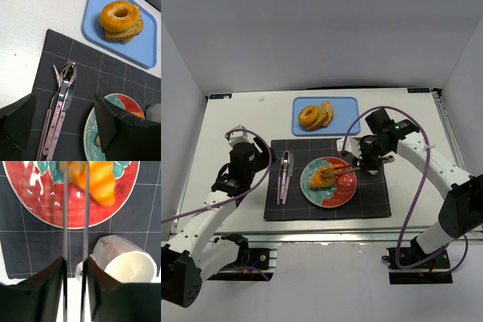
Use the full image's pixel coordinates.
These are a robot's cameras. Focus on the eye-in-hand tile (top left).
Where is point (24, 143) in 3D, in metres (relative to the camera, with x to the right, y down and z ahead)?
(-0.048, 0.055, 0.109)

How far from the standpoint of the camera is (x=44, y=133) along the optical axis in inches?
10.52

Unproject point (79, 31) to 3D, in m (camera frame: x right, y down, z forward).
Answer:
(-0.003, -0.134, 0.360)

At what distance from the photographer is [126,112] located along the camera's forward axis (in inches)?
3.68

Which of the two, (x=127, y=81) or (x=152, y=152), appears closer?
(x=152, y=152)

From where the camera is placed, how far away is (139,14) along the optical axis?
392mm

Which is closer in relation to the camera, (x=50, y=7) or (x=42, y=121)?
(x=42, y=121)

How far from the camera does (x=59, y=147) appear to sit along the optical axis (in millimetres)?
285

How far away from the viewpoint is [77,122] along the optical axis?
0.317 metres

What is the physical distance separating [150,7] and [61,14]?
1.369 ft

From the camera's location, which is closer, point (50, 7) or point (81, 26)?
point (50, 7)

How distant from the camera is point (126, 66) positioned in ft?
1.411

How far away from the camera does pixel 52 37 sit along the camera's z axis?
0.312 metres

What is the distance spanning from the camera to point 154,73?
503 mm

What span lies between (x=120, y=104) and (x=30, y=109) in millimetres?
300

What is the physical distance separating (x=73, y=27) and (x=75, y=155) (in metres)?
0.318

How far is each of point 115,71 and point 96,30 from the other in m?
0.135
